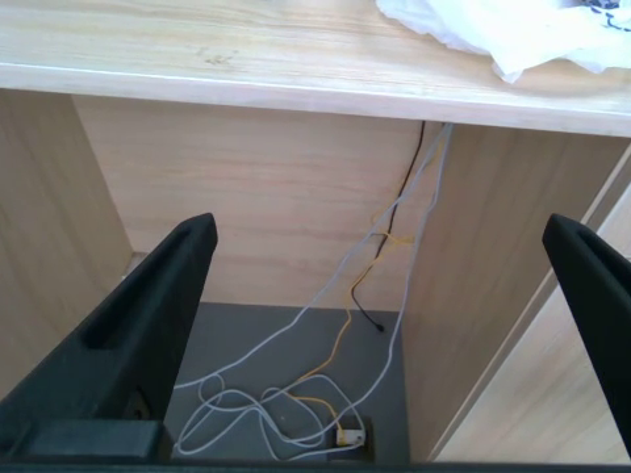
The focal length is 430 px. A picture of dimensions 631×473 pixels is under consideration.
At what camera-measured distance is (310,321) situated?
1.253 meters

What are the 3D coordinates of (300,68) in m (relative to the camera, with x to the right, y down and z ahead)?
(-0.011, -0.119, 0.317)

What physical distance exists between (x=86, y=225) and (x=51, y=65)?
0.713 meters

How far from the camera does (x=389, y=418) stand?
1.078 meters

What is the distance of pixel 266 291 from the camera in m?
1.246

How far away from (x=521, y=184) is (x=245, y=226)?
0.693m

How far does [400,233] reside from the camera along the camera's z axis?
1.037 m

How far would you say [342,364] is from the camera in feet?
3.840

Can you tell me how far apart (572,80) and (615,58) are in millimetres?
31

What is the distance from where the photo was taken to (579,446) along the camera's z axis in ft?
2.409

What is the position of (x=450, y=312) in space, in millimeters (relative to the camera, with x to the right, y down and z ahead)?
(244, 138, 776)

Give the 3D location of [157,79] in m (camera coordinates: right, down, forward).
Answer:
(-0.104, -0.103, 0.298)

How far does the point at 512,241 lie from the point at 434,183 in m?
0.394

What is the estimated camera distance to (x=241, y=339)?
1227 mm

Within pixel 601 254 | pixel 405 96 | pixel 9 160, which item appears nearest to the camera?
pixel 601 254

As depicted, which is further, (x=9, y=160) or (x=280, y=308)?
(x=280, y=308)

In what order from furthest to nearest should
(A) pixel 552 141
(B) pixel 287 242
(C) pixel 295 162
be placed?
(B) pixel 287 242 > (C) pixel 295 162 > (A) pixel 552 141

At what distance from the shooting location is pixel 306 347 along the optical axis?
120.5 centimetres

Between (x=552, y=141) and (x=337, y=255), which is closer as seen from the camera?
(x=552, y=141)

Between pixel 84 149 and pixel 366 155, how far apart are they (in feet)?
1.872

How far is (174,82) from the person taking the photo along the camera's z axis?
298 millimetres

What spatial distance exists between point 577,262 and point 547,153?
41.9cm
